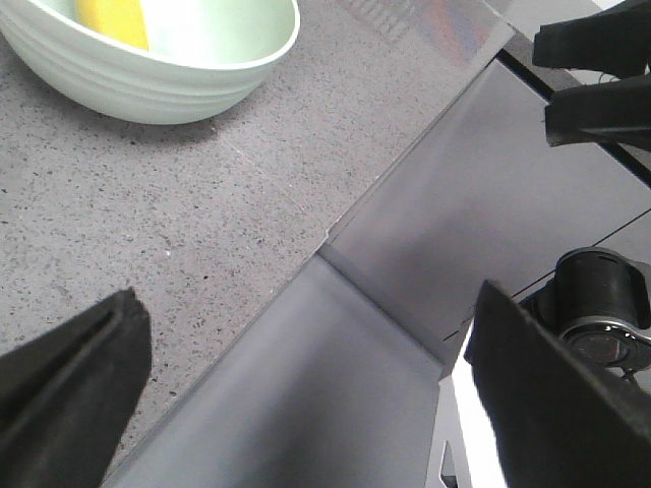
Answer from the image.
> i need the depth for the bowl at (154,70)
26.0 cm
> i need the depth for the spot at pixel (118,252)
28.9 cm
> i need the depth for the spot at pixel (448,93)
59.5 cm
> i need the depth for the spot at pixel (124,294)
9.3 cm
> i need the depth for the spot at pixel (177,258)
30.4 cm
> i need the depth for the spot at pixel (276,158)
39.6 cm
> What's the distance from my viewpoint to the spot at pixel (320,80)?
48.8 cm
